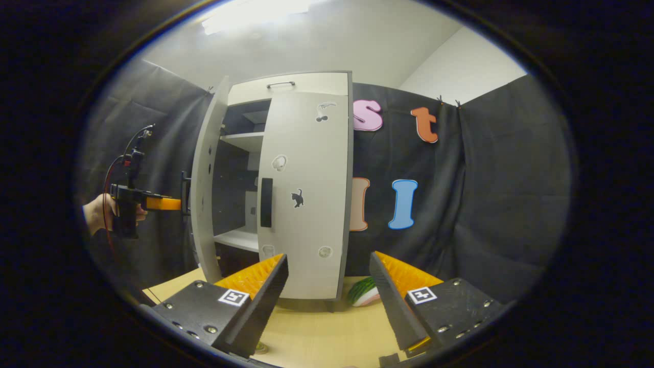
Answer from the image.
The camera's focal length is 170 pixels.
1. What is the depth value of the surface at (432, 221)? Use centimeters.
80.4 cm
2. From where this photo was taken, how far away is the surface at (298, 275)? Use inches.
17.8 in
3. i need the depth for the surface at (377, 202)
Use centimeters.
82.1 cm
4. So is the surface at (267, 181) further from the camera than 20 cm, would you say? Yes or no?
yes
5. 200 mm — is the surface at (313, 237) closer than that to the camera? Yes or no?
no
